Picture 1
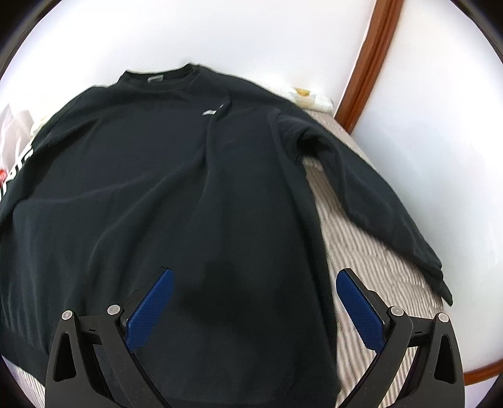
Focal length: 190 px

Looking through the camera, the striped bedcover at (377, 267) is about 18.6 cm away.
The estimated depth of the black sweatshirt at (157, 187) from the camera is 19.0 cm.
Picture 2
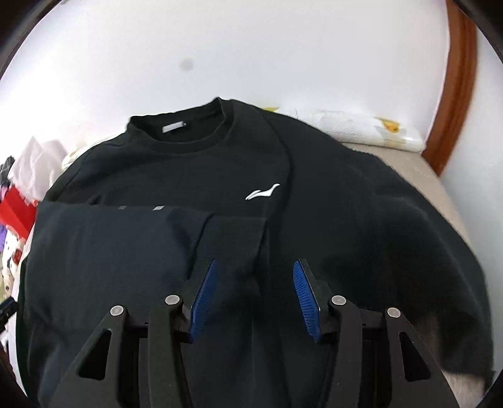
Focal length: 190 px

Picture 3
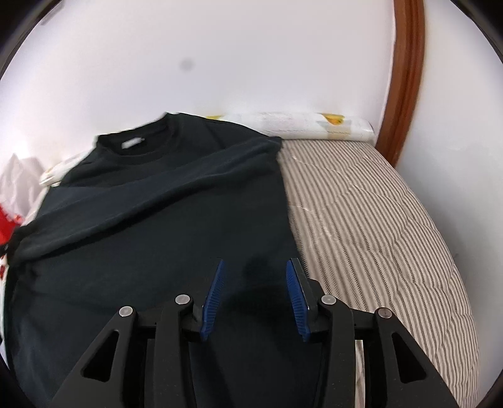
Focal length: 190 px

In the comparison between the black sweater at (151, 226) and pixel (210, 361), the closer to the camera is pixel (210, 361).
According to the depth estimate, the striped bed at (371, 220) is 21.7 cm from the camera.
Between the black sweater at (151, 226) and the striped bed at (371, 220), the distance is 26.5 cm.
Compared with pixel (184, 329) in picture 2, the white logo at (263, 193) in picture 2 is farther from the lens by 14.5 cm.
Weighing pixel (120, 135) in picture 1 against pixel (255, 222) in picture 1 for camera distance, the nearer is pixel (255, 222) in picture 1.
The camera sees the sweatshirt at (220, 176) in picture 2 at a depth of 22.7 cm.
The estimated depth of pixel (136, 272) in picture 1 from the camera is 13.9 cm.
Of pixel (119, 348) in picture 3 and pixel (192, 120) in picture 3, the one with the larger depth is pixel (192, 120) in picture 3.
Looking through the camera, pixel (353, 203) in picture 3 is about 23.6 cm away.
